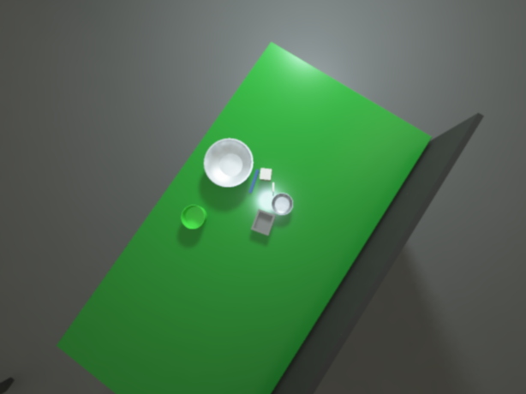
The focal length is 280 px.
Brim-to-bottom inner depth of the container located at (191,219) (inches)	1.3 inches
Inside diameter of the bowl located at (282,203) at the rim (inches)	3.2 inches
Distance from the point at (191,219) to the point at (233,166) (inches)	10.6 inches
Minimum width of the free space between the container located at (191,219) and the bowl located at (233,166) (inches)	4.3 inches
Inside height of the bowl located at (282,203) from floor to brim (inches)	0.8 inches
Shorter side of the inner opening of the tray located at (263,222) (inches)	2.2 inches
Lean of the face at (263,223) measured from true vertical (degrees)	90°
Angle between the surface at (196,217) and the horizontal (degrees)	0°
